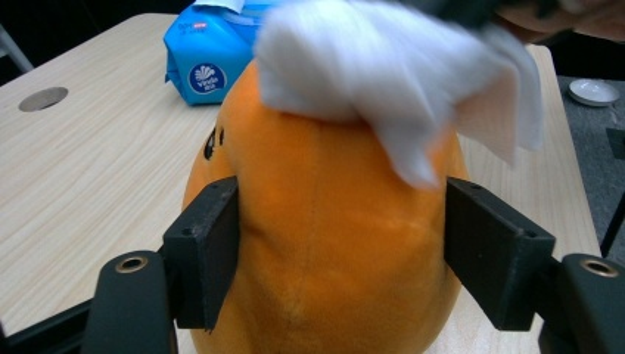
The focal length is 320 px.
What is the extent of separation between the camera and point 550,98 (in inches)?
11.43

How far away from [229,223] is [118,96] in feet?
1.13

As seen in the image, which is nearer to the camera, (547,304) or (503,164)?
(547,304)

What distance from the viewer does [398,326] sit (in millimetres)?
79

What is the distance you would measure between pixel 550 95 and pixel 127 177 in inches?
14.92

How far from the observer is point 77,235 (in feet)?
0.73

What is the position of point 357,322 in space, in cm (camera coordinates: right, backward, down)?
(1.1, -7.6, 3.4)

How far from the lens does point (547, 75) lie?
0.32 meters

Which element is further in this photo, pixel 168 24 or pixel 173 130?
pixel 168 24

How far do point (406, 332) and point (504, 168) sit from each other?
0.658 feet

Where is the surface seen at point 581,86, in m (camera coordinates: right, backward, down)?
(1.121, -1.323, -0.380)

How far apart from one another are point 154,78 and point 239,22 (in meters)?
0.15

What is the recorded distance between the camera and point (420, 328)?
0.08m

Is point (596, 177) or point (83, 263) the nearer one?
point (83, 263)

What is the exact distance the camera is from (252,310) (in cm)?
8.0

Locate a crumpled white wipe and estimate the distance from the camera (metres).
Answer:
[382,73], 0.066 metres

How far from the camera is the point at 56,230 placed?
22.6cm

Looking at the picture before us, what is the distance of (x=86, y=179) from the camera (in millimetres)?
261
